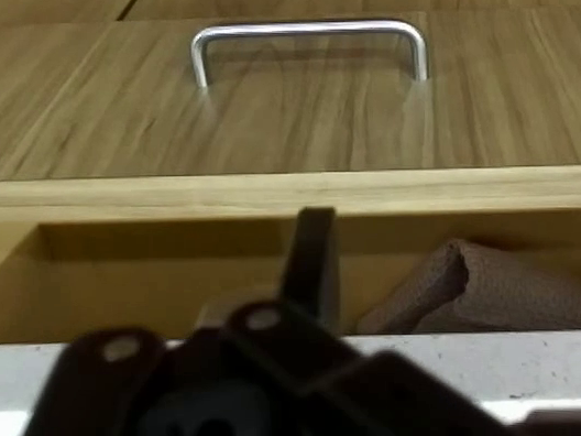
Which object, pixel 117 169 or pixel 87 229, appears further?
pixel 87 229

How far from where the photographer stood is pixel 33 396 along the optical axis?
1.096 ft

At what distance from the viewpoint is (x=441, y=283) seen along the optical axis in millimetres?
476

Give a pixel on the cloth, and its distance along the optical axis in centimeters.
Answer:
(501,295), 45.0 centimeters

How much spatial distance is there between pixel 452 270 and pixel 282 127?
0.590 ft

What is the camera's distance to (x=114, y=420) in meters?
0.10

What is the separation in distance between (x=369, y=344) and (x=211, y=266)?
174mm

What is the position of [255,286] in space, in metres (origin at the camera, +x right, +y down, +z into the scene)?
(-0.019, 0.040, 0.493)

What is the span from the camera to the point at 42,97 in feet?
1.26

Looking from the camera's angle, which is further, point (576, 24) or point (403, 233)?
point (403, 233)

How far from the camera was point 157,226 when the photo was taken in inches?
18.91

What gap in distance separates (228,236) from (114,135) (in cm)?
14.1

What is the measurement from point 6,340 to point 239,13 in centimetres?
37.0

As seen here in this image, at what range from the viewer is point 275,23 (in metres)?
0.38

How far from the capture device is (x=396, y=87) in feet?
1.18

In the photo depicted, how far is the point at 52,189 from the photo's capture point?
33.1 cm

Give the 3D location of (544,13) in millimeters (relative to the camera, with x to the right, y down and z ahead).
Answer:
(134, -108, 407)

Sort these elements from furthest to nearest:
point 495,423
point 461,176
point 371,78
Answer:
point 371,78, point 461,176, point 495,423
